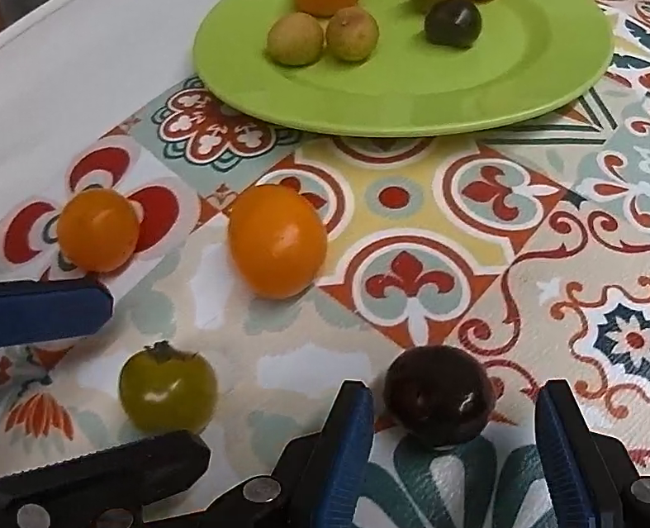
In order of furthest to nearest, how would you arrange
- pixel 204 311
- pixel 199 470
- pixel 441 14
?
pixel 441 14, pixel 204 311, pixel 199 470

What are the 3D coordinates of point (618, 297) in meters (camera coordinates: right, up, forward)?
(0.095, -0.011, 0.147)

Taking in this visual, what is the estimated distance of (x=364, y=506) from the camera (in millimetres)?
125

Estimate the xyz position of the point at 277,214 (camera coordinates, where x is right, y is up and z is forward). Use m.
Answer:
(-0.015, 0.015, 0.153)

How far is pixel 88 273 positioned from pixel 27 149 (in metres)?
0.122

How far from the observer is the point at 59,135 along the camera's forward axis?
0.826 ft

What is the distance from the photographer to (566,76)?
191 mm

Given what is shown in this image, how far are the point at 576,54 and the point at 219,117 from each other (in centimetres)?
17.2

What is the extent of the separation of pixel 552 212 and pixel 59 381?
19.0cm

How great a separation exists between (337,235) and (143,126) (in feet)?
0.424

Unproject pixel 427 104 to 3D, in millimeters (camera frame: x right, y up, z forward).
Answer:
(39, 64, 195)

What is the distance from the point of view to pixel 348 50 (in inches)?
8.73

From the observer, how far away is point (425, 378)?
12.2cm

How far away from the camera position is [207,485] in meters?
0.135

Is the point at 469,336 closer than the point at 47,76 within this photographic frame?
Yes

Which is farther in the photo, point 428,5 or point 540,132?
point 428,5

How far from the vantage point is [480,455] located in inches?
5.01

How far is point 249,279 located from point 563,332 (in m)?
0.099

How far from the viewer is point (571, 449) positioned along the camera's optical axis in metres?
0.083

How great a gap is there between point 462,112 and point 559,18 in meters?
0.113

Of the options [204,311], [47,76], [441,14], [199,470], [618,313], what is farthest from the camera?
[47,76]

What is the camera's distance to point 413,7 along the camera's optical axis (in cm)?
26.7

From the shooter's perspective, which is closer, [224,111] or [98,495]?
[98,495]
